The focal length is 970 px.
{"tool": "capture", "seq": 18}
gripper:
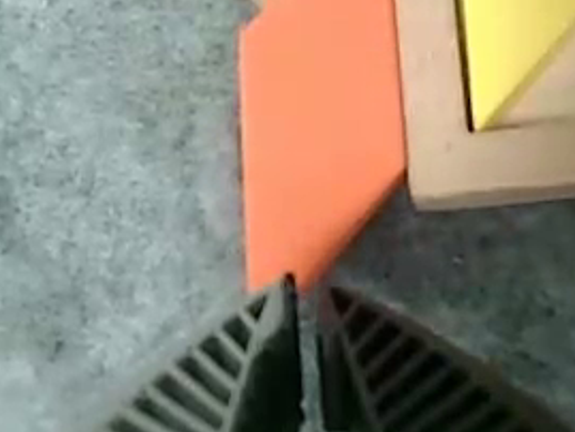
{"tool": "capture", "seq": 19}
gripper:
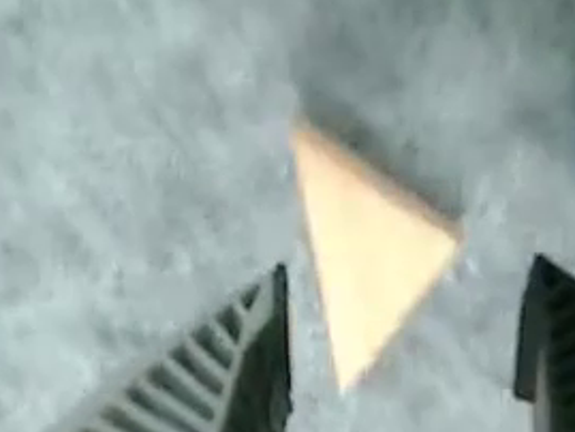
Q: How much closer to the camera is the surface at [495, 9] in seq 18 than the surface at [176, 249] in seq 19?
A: 3.9 cm.
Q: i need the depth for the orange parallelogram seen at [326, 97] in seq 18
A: ~13.8 cm.
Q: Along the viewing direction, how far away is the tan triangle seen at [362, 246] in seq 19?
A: ~15.8 cm.
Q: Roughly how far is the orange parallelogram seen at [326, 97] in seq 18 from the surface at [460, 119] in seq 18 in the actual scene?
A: ~2.0 cm.
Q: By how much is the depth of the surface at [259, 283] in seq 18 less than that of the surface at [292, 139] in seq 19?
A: 2.4 cm.
